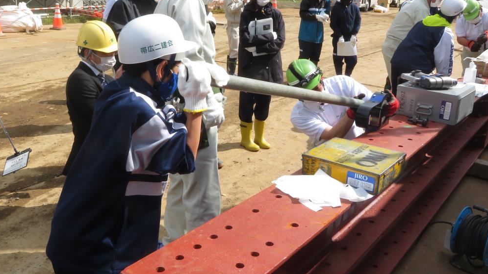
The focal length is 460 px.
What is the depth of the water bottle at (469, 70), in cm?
471.5
